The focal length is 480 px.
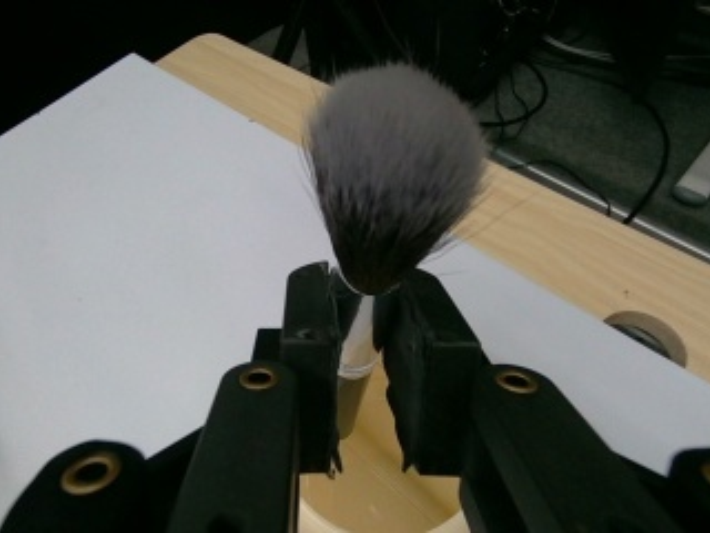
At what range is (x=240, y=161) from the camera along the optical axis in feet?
1.329

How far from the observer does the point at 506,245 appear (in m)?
0.364

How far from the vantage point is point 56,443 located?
11.01 inches

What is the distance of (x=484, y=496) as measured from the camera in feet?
0.230

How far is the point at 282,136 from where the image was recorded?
44.9 cm

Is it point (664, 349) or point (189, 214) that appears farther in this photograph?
point (189, 214)

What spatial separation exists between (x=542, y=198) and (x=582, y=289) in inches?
3.24

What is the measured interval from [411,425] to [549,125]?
1.403m

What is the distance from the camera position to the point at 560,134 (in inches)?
51.53

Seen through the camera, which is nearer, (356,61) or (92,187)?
(92,187)

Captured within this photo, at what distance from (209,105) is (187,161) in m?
0.074

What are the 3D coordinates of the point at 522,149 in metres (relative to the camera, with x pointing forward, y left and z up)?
(1.292, -0.429, 0.302)

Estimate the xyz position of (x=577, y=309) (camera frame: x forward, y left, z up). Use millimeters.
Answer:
(308, -135, -26)

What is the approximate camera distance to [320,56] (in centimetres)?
138.5

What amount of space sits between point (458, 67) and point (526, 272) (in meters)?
1.142

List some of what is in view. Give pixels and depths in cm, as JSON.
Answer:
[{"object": "fluffy makeup brush", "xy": [393, 187], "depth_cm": 7.1}]

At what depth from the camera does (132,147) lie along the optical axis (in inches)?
16.78

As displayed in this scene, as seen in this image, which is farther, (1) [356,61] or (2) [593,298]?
(1) [356,61]
